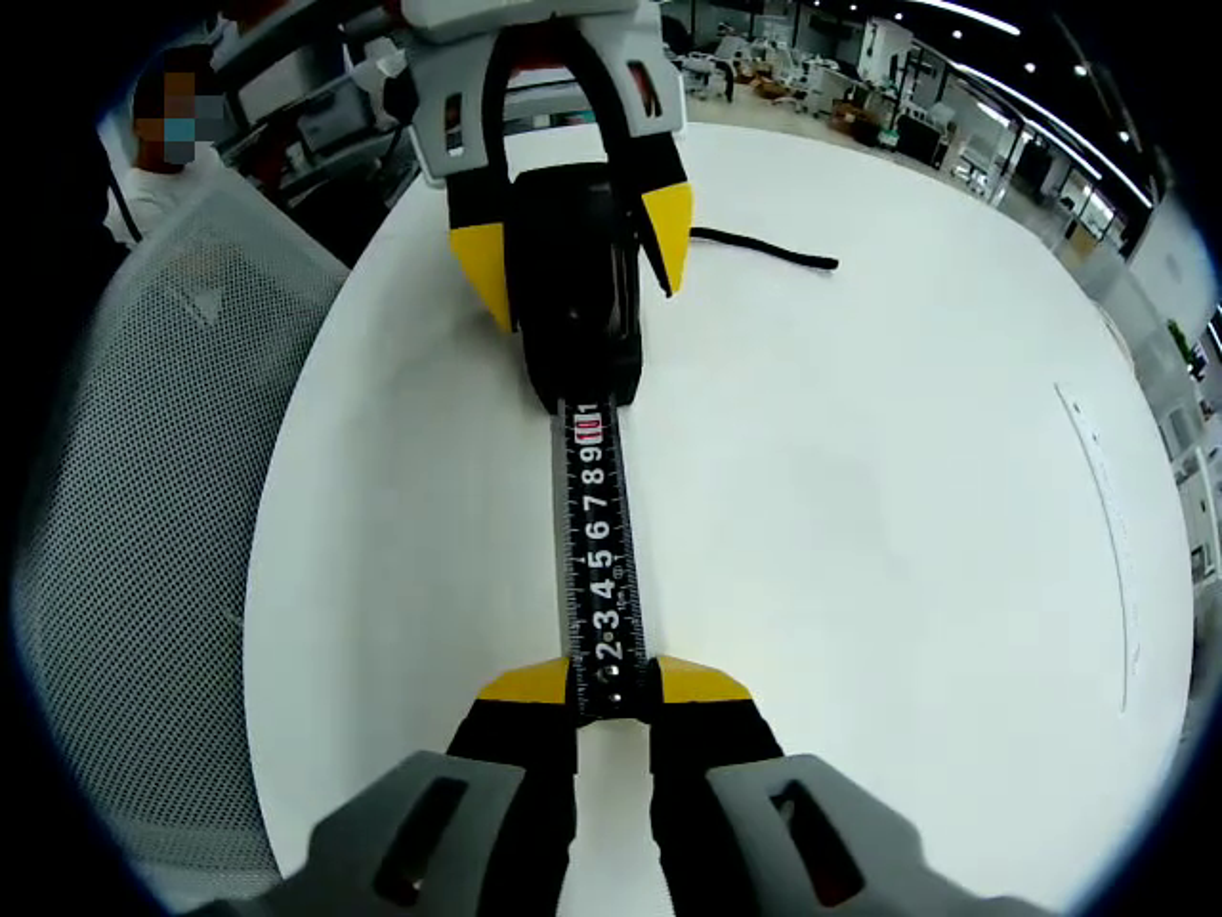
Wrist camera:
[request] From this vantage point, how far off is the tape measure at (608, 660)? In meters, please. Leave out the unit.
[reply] 0.114
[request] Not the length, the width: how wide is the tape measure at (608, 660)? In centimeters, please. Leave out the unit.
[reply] 2.4
